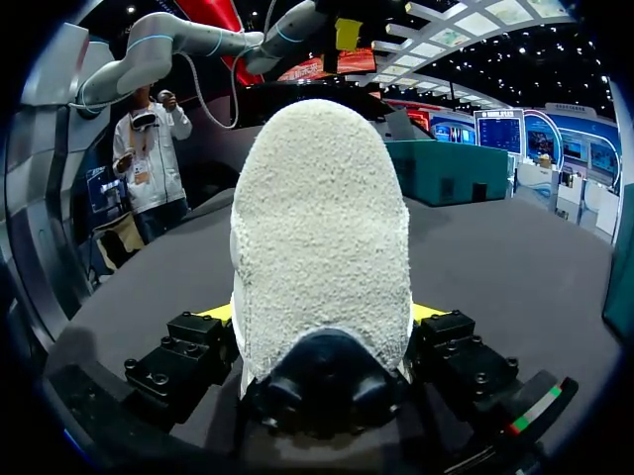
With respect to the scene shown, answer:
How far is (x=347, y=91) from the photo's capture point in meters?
2.29

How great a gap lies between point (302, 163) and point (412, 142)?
0.47 meters

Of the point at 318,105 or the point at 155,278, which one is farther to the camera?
the point at 155,278

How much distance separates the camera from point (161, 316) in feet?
0.49

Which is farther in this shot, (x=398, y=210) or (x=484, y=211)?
(x=484, y=211)

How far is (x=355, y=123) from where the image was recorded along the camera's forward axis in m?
0.07

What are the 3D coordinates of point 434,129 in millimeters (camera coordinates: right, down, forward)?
(3468, -3034, 5287)

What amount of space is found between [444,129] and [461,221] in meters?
6.92

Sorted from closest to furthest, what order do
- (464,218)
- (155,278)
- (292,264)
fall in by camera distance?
(292,264), (155,278), (464,218)

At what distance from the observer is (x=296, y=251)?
0.06 m

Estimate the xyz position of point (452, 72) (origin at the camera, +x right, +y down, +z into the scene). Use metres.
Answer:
(3.929, -4.667, 4.084)

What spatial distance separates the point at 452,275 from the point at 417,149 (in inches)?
13.37

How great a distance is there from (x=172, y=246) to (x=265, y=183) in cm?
35.8

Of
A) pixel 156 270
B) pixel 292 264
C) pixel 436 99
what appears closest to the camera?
pixel 292 264

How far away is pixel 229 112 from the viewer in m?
2.17

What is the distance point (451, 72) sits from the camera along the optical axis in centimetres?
410.4

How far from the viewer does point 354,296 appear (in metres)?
0.06

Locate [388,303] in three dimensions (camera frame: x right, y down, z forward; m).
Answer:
(0.022, 0.025, 0.063)

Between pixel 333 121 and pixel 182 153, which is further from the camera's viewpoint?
pixel 182 153

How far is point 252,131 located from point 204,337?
266.8cm

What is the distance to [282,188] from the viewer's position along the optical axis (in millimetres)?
66

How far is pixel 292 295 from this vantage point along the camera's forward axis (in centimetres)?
6.1

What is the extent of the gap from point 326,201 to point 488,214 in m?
0.44
